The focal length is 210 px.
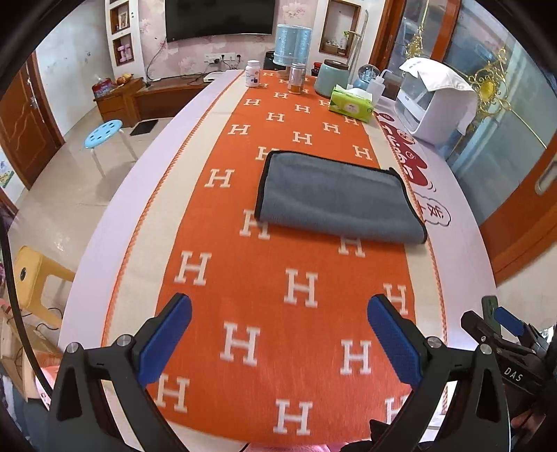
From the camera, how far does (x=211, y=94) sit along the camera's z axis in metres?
0.577

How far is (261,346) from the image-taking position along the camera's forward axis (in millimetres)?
233

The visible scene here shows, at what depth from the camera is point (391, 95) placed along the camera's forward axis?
1.201 m

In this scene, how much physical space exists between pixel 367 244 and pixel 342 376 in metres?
0.204

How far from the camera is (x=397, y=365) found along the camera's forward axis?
0.232 ft

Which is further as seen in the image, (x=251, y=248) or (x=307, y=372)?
(x=251, y=248)

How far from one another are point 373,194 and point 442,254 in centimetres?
19.3

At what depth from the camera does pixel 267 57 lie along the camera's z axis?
59.16 inches

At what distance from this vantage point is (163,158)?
0.391 metres

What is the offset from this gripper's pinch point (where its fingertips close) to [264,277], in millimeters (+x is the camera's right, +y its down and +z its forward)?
(-17, 20, 151)

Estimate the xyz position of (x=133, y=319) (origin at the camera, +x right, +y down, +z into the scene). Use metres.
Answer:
(-0.195, 0.113, 0.226)

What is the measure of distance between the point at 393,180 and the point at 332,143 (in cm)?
16.6

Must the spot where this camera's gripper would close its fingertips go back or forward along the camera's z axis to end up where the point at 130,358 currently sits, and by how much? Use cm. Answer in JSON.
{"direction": "back", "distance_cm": 7.5}

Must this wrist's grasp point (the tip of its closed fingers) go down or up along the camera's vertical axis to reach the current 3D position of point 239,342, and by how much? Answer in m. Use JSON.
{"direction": "down", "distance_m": 0.094}

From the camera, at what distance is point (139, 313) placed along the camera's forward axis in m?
0.232

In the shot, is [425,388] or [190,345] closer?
[425,388]

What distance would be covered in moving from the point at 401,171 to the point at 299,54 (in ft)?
1.984

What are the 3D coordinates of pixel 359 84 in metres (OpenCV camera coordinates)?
(0.339, -0.629, 0.677)

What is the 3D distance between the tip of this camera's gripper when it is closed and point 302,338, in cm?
14.9

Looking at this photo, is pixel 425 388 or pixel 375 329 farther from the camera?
pixel 375 329

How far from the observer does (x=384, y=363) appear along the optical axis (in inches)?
8.95

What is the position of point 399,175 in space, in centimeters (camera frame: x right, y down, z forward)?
(27.9, -14.0, 42.0)

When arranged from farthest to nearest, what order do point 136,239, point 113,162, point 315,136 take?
1. point 113,162
2. point 315,136
3. point 136,239

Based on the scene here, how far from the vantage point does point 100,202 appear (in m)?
1.201

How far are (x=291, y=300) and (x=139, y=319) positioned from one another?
210mm

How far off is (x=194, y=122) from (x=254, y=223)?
36.1 cm

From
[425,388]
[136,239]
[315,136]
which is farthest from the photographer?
[315,136]
